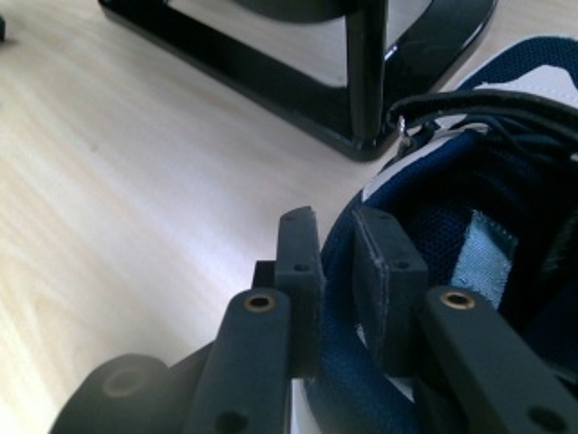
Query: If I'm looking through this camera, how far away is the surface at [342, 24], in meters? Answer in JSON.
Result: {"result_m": 0.268}
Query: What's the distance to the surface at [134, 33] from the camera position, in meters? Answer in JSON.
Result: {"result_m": 0.303}
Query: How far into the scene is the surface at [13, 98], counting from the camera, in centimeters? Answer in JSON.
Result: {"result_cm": 29.3}
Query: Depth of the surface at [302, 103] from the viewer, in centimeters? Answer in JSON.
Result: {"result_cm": 22.6}
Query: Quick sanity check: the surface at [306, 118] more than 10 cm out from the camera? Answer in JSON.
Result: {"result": true}
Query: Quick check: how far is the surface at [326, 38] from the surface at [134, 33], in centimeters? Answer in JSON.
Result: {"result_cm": 15.0}
